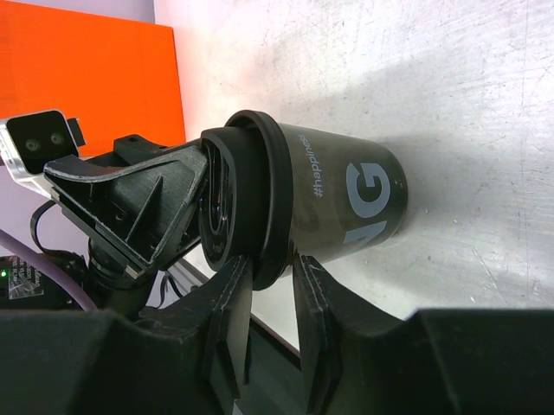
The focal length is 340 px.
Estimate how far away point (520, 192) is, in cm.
14.7
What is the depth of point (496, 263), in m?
0.158
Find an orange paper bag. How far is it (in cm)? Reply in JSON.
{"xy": [86, 78], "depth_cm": 47.8}
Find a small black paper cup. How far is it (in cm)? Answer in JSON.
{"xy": [346, 203], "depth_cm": 16.0}
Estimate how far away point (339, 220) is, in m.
0.159
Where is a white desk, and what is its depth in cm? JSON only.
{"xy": [450, 104], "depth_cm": 17.1}
